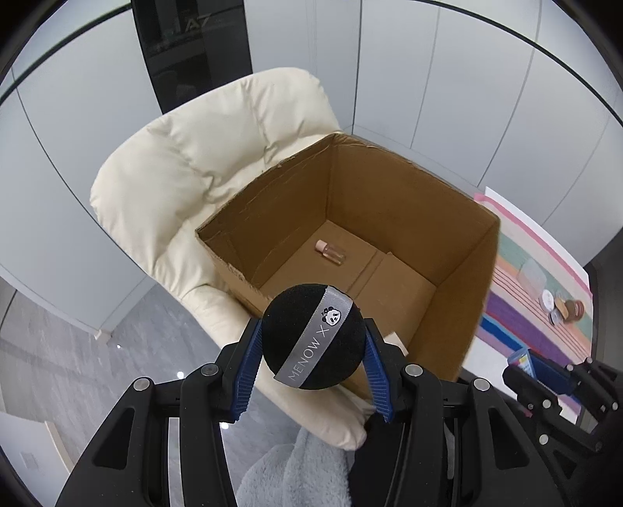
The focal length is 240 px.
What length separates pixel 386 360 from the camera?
83 mm

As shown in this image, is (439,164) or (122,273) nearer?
(122,273)

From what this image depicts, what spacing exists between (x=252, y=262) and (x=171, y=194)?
17.2 cm

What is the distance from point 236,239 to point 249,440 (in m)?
0.703

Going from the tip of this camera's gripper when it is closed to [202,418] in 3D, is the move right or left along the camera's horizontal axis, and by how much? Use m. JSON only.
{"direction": "left", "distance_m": 0.030}

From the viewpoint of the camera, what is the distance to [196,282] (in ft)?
1.104

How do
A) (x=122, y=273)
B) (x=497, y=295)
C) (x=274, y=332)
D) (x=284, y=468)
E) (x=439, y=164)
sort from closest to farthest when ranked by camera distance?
(x=274, y=332) < (x=284, y=468) < (x=497, y=295) < (x=122, y=273) < (x=439, y=164)

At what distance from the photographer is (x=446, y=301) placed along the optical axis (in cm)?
33.1

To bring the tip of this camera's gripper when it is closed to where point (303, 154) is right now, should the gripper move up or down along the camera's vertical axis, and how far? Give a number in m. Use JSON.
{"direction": "up", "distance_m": 0.193}

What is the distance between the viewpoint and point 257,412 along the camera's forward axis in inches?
26.56

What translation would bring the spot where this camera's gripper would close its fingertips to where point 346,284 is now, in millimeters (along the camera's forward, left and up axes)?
(313, -69, -3)

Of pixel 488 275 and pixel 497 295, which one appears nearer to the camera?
pixel 488 275

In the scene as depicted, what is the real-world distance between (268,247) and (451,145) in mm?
1236

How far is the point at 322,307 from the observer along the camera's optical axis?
103 mm

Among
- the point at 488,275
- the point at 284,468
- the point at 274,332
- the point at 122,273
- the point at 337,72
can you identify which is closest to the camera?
the point at 274,332

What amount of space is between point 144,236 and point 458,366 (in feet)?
1.327

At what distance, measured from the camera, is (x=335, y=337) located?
10.2 cm

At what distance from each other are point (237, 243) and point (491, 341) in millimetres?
472

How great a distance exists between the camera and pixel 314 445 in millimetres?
320

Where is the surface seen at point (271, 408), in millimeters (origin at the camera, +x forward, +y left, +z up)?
(685, 126, -478)

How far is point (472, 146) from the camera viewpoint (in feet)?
3.096

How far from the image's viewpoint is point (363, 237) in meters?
0.491

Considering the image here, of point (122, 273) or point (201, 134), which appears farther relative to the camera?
point (122, 273)

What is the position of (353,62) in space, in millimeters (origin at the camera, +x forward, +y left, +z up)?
(992, -249, 1146)

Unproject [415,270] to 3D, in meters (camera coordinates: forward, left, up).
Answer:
(0.452, -0.215, -0.013)

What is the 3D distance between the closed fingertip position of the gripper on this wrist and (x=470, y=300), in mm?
220

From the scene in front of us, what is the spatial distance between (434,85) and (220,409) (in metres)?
1.406
